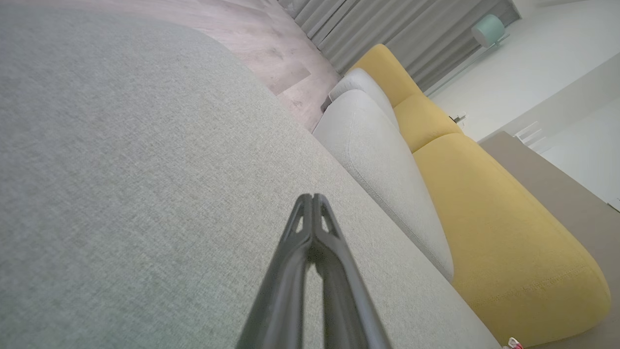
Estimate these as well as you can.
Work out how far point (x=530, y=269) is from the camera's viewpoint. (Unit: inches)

25.1 inches

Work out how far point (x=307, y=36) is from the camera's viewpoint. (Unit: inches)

126.4 inches

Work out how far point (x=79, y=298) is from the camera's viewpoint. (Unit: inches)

4.0 inches

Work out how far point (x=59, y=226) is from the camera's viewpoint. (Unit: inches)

4.3 inches

